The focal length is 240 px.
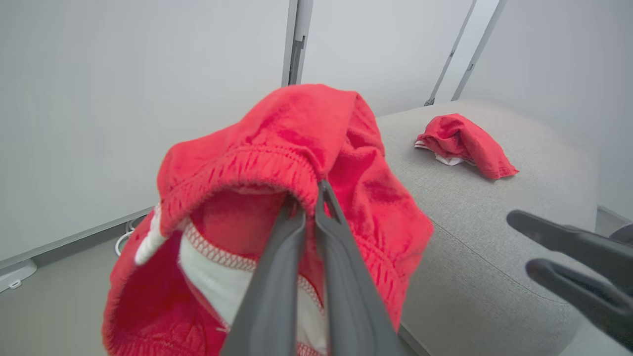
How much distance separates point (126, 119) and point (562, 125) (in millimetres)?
1556

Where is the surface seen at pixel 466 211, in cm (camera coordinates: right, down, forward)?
(24.0, 6.4, 38.1)

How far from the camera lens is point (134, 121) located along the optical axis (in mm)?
494

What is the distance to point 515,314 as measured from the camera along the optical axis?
30.4 cm

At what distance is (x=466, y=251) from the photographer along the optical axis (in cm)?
34.7

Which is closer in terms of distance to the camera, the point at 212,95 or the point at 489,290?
the point at 489,290

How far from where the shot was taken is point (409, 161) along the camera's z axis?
47.2 cm

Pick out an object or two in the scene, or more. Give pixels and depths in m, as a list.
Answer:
- cushion [485,223]: 0.365 m

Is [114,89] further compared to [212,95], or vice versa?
[212,95]

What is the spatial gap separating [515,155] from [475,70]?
2.963 ft

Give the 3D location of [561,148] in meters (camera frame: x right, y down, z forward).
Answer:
(0.725, -0.071, 0.679)

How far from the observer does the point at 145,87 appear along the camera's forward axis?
476 mm

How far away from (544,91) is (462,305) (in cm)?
117.7

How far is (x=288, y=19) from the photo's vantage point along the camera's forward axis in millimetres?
606

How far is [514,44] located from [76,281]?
5.753 feet

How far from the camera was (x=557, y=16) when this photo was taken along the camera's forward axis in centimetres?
91.0

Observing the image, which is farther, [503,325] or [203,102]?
[203,102]

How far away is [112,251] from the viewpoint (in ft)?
1.921
